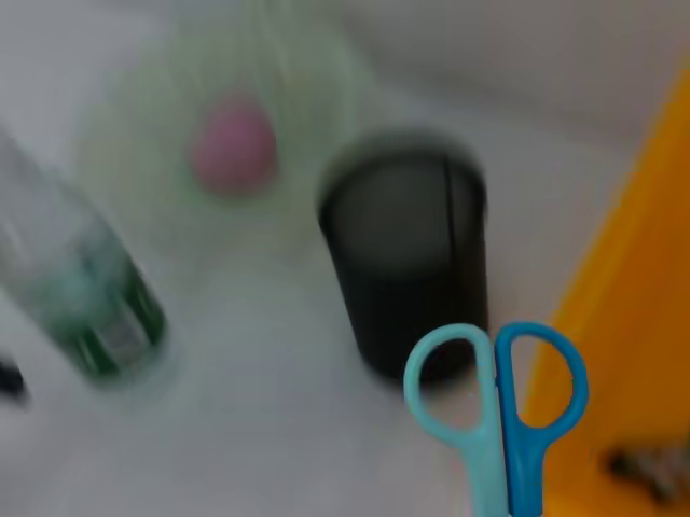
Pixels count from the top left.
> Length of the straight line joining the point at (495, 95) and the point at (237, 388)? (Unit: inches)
~11.4 inches
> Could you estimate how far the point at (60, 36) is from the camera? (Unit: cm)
~64.8 centimetres
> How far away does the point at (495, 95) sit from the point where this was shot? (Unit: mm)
~496 millimetres
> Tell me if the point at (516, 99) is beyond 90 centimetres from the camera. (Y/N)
N
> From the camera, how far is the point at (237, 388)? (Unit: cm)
~38.3 centimetres
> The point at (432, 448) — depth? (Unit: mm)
~341 millimetres
